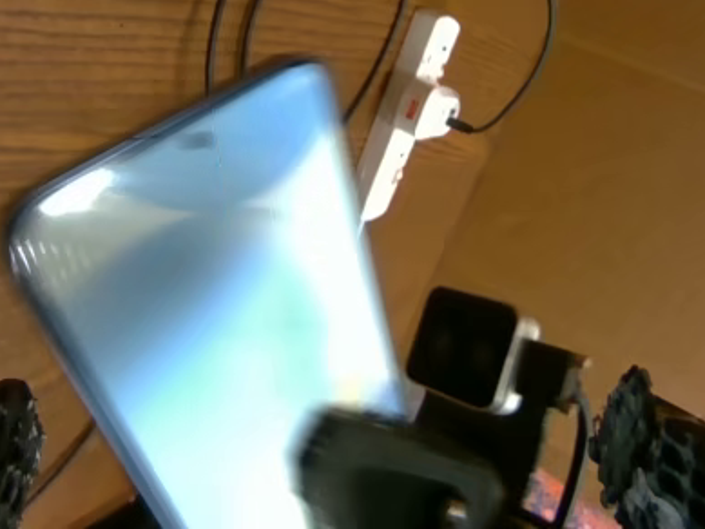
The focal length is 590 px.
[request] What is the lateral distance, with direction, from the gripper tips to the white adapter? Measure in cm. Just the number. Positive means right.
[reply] +7.7
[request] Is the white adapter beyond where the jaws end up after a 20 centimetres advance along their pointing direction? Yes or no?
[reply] Yes.
